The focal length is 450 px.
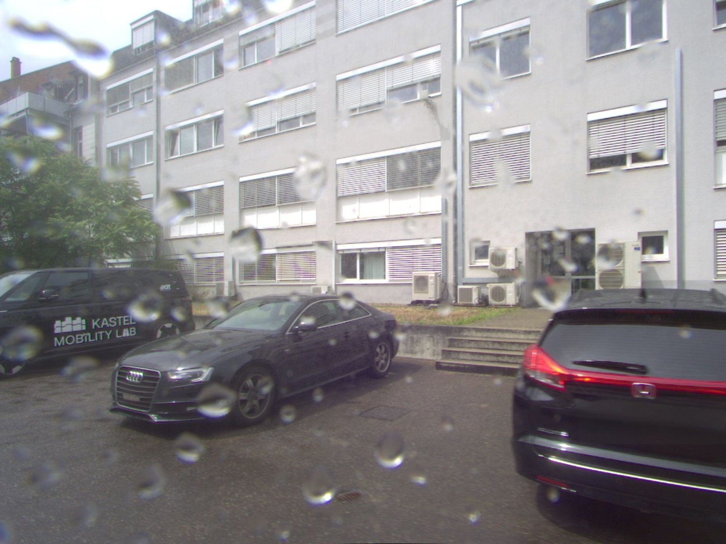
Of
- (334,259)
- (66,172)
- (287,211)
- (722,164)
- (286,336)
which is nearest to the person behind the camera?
(286,336)

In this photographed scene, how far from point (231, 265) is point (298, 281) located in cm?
386

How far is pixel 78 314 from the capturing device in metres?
8.97

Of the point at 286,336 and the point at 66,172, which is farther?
the point at 66,172

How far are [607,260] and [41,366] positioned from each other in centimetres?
1290

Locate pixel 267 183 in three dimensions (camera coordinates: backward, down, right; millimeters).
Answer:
(-18949, -3538, -3970)

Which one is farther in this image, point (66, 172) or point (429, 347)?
point (66, 172)

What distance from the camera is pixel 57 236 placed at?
57.4 ft

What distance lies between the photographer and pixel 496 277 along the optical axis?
13363mm

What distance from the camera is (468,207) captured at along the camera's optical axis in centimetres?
1394

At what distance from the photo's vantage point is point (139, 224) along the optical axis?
18.9 meters

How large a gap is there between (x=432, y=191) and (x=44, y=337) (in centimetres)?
1095

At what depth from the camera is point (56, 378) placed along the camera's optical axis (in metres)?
7.76

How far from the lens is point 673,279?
35.5ft

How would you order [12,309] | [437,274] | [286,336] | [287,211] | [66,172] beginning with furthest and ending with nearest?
1. [66,172]
2. [287,211]
3. [437,274]
4. [12,309]
5. [286,336]

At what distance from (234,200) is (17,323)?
12512 mm

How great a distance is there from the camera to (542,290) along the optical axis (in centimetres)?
1417

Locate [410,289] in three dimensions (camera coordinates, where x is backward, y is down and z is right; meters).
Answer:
(-15.05, 0.59, 1.63)

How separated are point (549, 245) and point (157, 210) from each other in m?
18.7

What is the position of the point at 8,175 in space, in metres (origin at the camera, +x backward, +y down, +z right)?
(-18.34, -3.59, -13.74)

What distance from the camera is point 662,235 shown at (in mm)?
11143

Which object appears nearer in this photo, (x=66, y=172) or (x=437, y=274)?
(x=437, y=274)

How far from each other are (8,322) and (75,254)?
1463 cm
